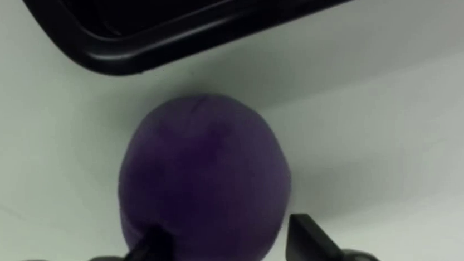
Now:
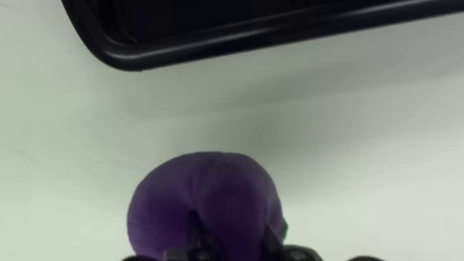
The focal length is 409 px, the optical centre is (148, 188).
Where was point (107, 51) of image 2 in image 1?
[90, 52]
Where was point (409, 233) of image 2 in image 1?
out of view
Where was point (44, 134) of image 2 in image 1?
[22, 178]
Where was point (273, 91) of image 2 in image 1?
[320, 76]
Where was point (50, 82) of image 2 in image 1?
[20, 109]
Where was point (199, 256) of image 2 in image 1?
on the gripper
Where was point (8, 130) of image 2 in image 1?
out of view
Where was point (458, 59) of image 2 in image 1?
out of view
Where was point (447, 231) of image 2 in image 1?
out of view
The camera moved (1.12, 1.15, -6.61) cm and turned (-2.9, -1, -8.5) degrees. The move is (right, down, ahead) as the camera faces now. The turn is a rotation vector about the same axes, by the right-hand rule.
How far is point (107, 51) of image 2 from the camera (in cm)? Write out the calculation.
Match in image 1: (90, 52)
Lens distortion: small
With the camera's turn undone = (90, 52) rotated by (2.9, 1, 8.5) degrees = (119, 22)
Shift in y = 22 − 51 = -29 px
Pixels from centre = 22 − 188 = -166 px
Depth = (focal length × move down − pixels from centre × move ahead) / shift = (409 × 1.15 − (-166) × (-6.61)) / (-29) = (470.35 − 1097.26) / (-29) = -626.91 / (-29) = 21.6 cm
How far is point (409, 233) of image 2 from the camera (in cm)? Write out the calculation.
Match in image 1: out of view, so can't triangulate
Depth by eye ≈ 23.6 cm
